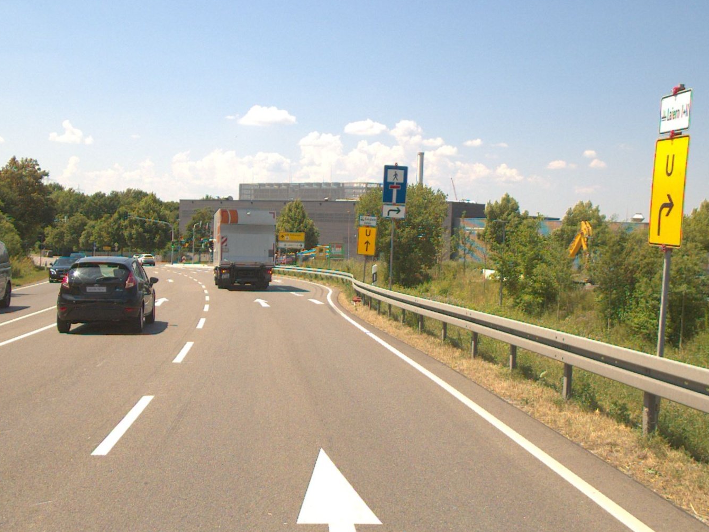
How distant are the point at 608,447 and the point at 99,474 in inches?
162

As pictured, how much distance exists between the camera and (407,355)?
532 inches

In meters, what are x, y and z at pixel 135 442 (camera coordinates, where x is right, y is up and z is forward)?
(-1.83, -1.40, 7.05)

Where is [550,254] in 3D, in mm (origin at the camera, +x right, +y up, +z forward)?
(8916, 485, 39660)

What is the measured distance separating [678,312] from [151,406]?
2604 centimetres

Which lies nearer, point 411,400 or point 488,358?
point 411,400

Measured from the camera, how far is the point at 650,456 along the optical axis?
6.93 metres

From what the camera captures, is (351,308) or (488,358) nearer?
(488,358)

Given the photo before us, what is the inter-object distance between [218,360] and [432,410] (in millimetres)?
4812

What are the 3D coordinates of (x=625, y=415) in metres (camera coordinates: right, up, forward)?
(2.58, -1.36, 8.33)

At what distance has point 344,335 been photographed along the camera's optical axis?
17.0 meters

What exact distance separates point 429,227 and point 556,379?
5189cm

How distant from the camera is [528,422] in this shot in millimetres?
8204

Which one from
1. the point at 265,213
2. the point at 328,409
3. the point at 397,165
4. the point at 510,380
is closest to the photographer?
the point at 328,409

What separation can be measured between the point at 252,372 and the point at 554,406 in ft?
13.6

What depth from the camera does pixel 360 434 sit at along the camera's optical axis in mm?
7495

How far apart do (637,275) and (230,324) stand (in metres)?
20.2

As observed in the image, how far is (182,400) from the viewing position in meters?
9.09

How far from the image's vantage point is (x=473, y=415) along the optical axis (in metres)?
8.53

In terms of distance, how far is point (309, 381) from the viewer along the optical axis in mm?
10500

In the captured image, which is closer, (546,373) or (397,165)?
(546,373)

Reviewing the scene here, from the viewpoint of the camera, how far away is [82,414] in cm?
808

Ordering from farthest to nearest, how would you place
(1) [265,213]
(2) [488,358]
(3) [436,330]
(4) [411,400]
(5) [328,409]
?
1. (1) [265,213]
2. (3) [436,330]
3. (2) [488,358]
4. (4) [411,400]
5. (5) [328,409]
